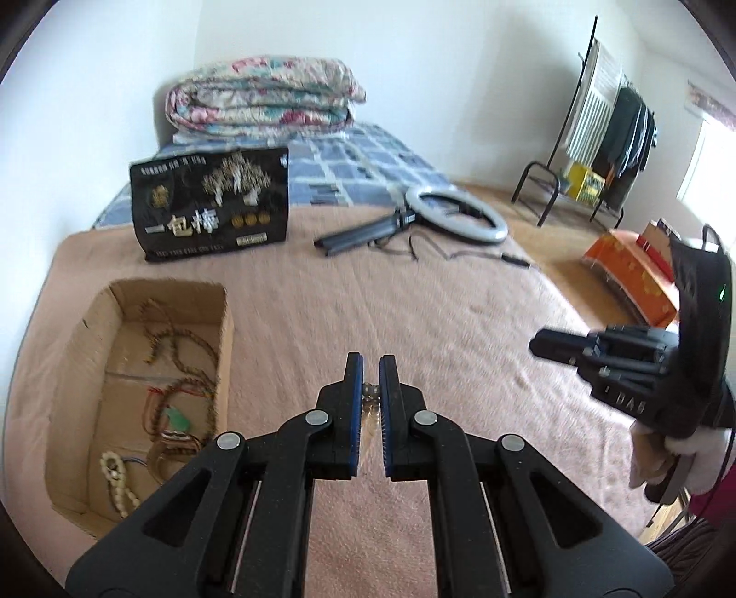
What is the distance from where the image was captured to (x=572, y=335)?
17.1 cm

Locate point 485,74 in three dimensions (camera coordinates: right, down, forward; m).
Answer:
(0.724, -1.349, 1.284)

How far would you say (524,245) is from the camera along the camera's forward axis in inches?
53.47

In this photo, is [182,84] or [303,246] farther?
[182,84]

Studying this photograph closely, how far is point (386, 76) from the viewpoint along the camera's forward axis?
3.966ft

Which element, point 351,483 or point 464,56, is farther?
point 464,56

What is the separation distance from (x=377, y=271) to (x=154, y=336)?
0.316 meters

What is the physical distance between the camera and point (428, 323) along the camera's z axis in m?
0.363

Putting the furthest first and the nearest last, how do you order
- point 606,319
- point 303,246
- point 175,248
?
point 606,319 → point 303,246 → point 175,248

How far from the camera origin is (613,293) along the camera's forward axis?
4.130ft

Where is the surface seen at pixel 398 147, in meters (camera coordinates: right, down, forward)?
(0.119, -0.590, 1.064)

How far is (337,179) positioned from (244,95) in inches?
20.79

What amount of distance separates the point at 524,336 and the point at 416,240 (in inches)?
9.95

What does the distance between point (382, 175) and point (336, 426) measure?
2.547 feet

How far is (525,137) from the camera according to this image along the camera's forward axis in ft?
5.484

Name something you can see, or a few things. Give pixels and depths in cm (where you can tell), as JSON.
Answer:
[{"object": "black snack bag", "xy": [209, 207], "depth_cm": 33.6}, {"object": "open cardboard box", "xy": [221, 322]}]

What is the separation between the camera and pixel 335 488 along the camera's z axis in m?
0.199

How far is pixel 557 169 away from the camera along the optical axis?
67.10 inches
